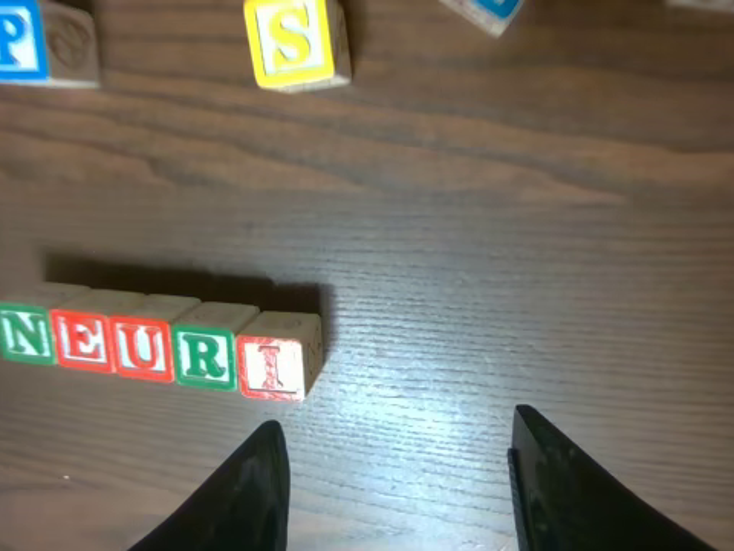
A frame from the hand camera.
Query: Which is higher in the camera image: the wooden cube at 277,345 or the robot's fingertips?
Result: The wooden cube at 277,345
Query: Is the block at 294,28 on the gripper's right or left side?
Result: Left
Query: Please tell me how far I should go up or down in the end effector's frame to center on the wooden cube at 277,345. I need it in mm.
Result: Down: 44 millimetres
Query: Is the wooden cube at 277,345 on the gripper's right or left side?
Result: Left
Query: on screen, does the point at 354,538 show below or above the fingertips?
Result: Below
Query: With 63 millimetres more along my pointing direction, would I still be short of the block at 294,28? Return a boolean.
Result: True
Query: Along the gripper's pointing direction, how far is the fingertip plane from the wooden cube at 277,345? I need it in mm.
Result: 106 millimetres
